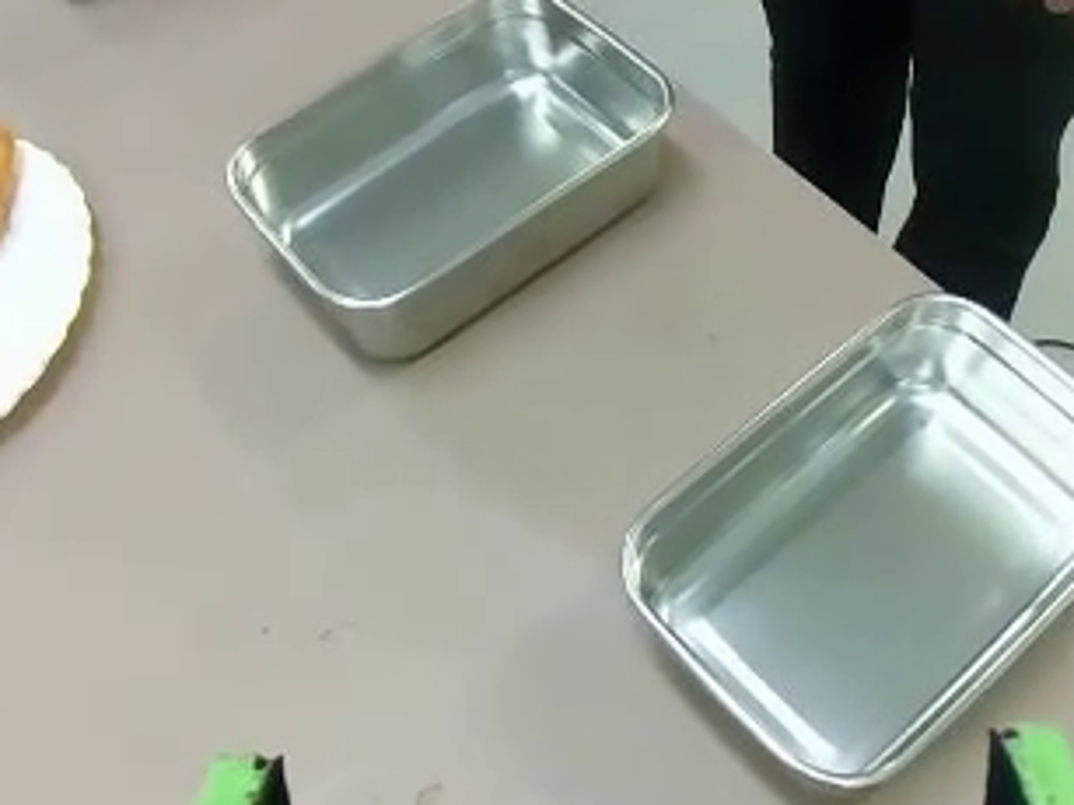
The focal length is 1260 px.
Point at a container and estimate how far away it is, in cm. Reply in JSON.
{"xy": [844, 575], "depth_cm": 48.5}
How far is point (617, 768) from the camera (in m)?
0.454
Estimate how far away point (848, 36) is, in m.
1.138
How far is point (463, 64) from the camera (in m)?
0.601
